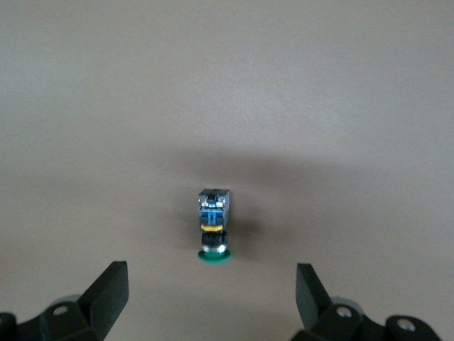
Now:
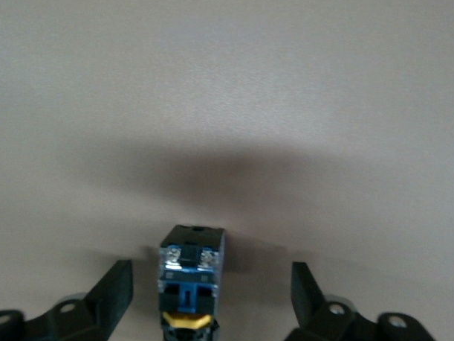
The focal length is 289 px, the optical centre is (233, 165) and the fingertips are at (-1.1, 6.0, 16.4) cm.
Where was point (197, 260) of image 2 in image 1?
[215, 201]
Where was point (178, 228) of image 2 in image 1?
[206, 190]
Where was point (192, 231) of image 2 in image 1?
[213, 190]
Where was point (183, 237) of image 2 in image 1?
[208, 192]
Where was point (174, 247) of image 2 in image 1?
[204, 196]
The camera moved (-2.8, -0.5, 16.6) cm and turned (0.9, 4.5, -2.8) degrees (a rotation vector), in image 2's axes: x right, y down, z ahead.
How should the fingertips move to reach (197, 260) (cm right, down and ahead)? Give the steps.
Match in image 1: (215, 201)
Lens distortion: small
With the camera's turn undone = (215, 201) rotated by (-0.9, -4.5, 2.8) degrees = (190, 204)
Shift in y = 204 − 260 = -56 px
Pixels from centre = 204 − 165 = 39 px
Depth = (focal length × move down − pixels from centre × move ahead) / shift = (289 × (-0.5) − 39 × 16.6) / (-56) = (-144.5 − 647.4) / (-56) = -791.9 / (-56) = 14.1 cm
Right of the camera = (x − centre x) × depth / focal length = (197 − 233) × 14.1 / 289 = -1.8 cm
Down from the camera = (y − centre y) × depth / focal length = (260 − 165) × 14.1 / 289 = 4.6 cm
From the fingertips = (right, down, depth) − fingertips = (-1.8, 4.6, 14.1) − (-1.1, 6.0, 16.4) = (-0.7, -1.4, -2.3) cm
Between the fingers? maybe
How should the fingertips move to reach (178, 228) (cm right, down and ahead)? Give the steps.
Match in image 1: (206, 190)
Lens distortion: small
With the camera's turn undone = (206, 190) rotated by (-0.9, -4.5, 2.8) degrees = (182, 193)
Shift in y = 193 − 228 = -35 px
Pixels from centre = 193 − 165 = 28 px
Depth = (focal length × move down − pixels from centre × move ahead) / shift = (289 × (-0.5) − 28 × 16.6) / (-35) = (-144.5 − 464.8) / (-35) = -609.3 / (-35) = 17.4 cm
Right of the camera = (x − centre x) × depth / focal length = (178 − 233) × 17.4 / 289 = -3.3 cm
Down from the camera = (y − centre y) × depth / focal length = (228 − 165) × 17.4 / 289 = 3.8 cm
From the fingertips = (right, down, depth) − fingertips = (-3.3, 3.8, 17.4) − (-1.1, 6.0, 16.4) = (-2.2, -2.2, 1.0) cm
Between the fingers? no
